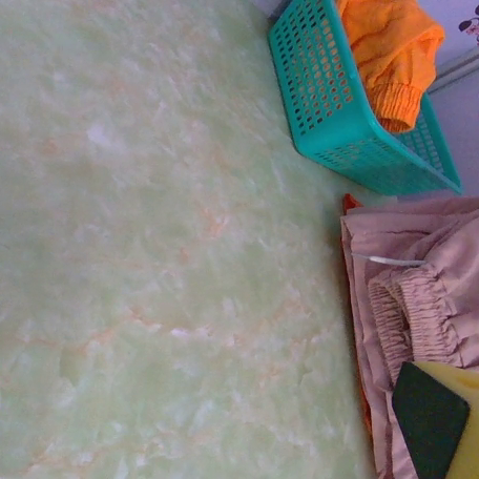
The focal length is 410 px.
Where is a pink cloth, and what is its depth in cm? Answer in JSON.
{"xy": [452, 310], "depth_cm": 37.5}
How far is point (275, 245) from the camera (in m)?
0.41
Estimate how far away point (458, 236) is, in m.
0.39
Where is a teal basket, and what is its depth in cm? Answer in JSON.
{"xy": [337, 131], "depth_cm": 45.2}
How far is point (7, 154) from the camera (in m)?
0.24
